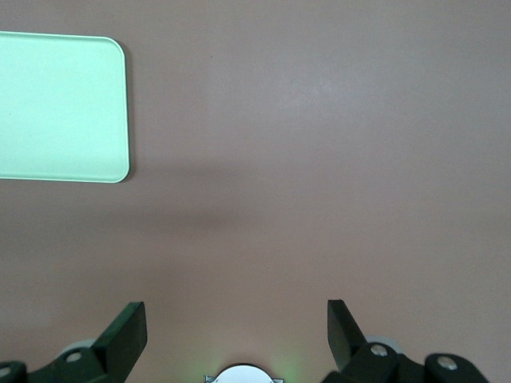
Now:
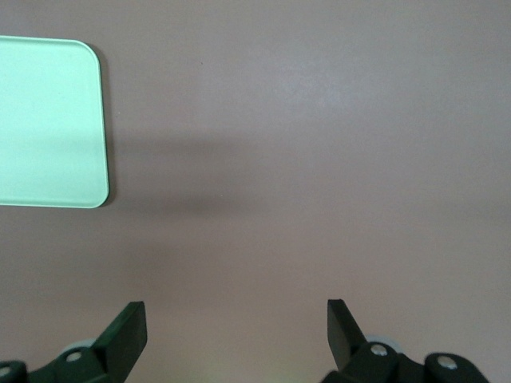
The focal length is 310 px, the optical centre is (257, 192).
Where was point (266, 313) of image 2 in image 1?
[267, 282]
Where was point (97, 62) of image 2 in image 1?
[123, 56]
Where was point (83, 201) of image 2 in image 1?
[106, 177]
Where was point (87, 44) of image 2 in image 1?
[115, 40]
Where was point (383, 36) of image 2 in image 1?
[367, 33]
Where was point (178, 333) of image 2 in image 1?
[187, 301]
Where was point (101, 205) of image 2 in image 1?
[122, 181]
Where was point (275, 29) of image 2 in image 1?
[274, 28]
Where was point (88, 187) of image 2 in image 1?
[111, 165]
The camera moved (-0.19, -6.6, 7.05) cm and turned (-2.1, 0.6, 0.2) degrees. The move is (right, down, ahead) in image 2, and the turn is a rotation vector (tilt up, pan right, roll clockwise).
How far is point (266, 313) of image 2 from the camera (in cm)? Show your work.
In image 1: (267, 282)
Lens distortion: small
Corrected for the turn = (267, 282) rotated by (2.1, -0.6, -0.2) degrees = (264, 270)
Parallax in y = 270 − 313 = -43 px
Pixels from centre = 270 − 192 = 78 px
Depth = (focal length × move down − pixels from centre × move ahead) / parallax = (310 × (-6.6) − 78 × 7.05) / (-43) = (-2046 − 549.9) / (-43) = -2595.9 / (-43) = 60.4 cm
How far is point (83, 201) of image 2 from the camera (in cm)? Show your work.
In image 1: (106, 177)
Lens distortion: small
Corrected for the turn = (106, 177) rotated by (2.1, -0.6, -0.2) degrees = (102, 166)
Parallax in y = 166 − 201 = -35 px
Pixels from centre = 166 − 192 = -26 px
Depth = (focal length × move down − pixels from centre × move ahead) / parallax = (310 × (-6.6) − (-26) × 7.05) / (-35) = (-2046 − (-183.3)) / (-35) = -1862.7 / (-35) = 53.2 cm
